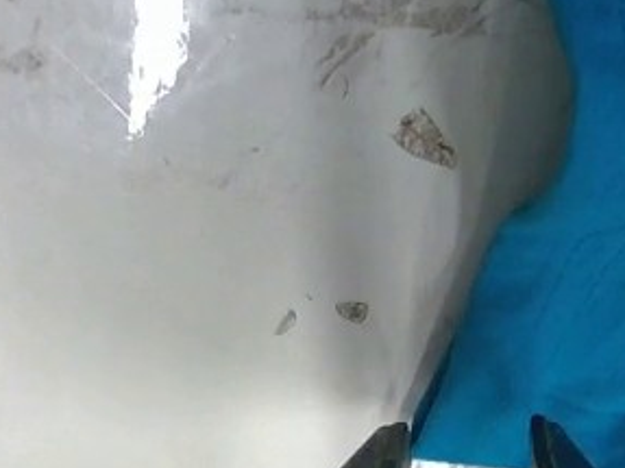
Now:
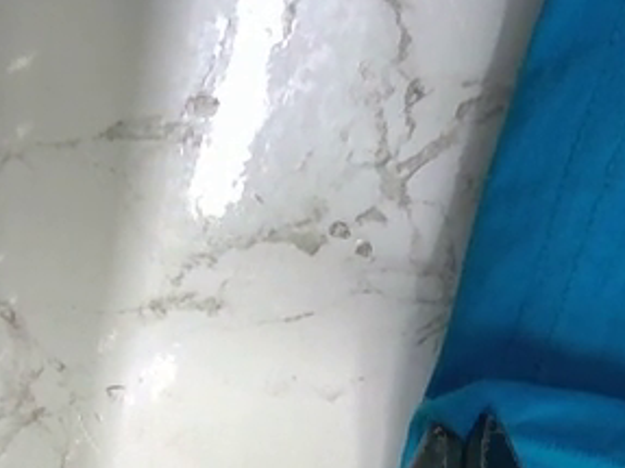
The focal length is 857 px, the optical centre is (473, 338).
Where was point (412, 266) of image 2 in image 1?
out of view
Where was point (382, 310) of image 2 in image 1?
[262, 39]
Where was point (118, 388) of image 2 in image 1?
out of view
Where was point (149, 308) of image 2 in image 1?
out of view
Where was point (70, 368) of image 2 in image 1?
out of view
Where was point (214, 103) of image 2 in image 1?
out of view
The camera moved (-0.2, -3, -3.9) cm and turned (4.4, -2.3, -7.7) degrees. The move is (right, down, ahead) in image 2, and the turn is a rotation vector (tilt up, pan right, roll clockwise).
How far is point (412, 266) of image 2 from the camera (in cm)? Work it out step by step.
Match in image 1: out of view, so can't triangulate
Estimated depth ~ 15.4 cm
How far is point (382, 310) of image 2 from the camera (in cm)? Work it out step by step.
Match in image 1: (262, 39)
Lens distortion: small
Corrected for the turn = (262, 39) rotated by (-4.4, 2.3, 7.7) degrees = (339, 91)
Shift in y = 91 - 310 = -219 px
Pixels from centre = 91 - 338 = -247 px
Depth = (focal length * move down - pixels from centre * move ahead) / shift = (857 * (-3) - (-247) * (-3.9)) / (-219) = (-2571 - 963.3) / (-219) = -3534.3 / (-219) = 16.1 cm
